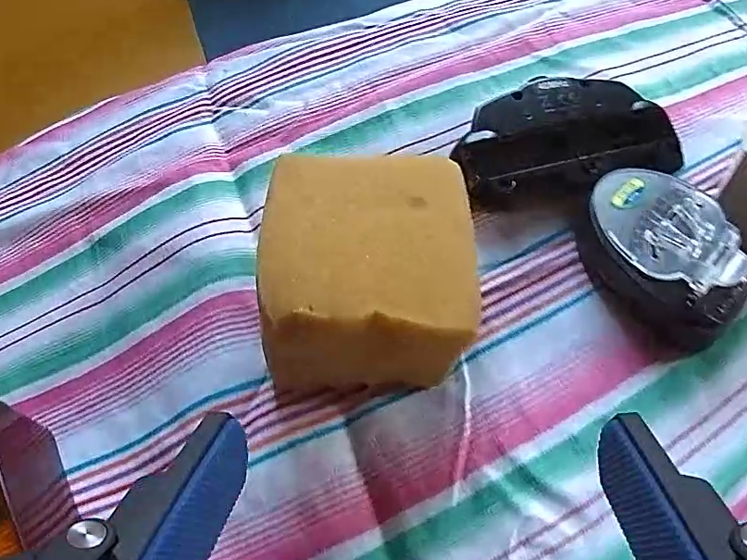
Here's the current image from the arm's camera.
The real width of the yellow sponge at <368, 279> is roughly 6.8 centimeters.
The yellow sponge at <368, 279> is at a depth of 16.7 centimeters.
